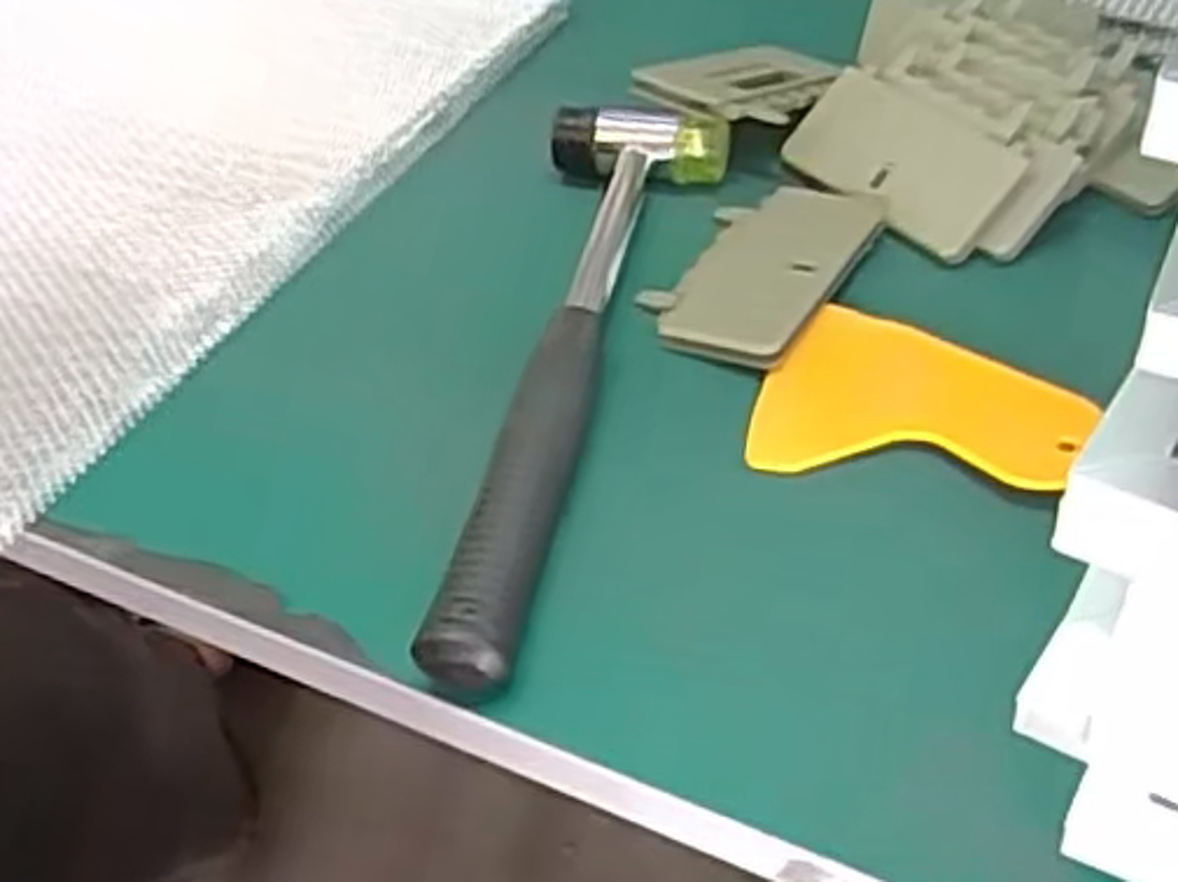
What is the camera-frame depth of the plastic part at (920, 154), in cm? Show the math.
Opposite edges: (814, 105), (997, 216)
Physical span parallel to the image plane ≈ 7.3 cm
Span in the image = √((997 - 814)² + (216 - 105)²) = 214 px
Focal length ≈ 1430 px
Distance = focal length × physical span / span in the image = 1430 × 7.3 / 214 = 48.8 cm
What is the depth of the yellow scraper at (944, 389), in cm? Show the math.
Opposite edges: (759, 389), (1100, 416)
Physical span parallel to the image plane ≈ 9.8 cm
Span in the image = √((1100 - 759)² + (416 - 389)²) = 342 px
Distance = focal length × physical span / span in the image = 1430 × 9.8 / 342 = 41.0 cm
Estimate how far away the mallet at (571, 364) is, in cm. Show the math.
Opposite edges: (640, 105), (476, 704)
Physical span parallel to the image plane ≈ 18.9 cm
Span in the image = √((640 - 476)² + (704 - 105)²) = 621 px
Distance = focal length × physical span / span in the image = 1430 × 18.9 / 621 = 43.5 cm
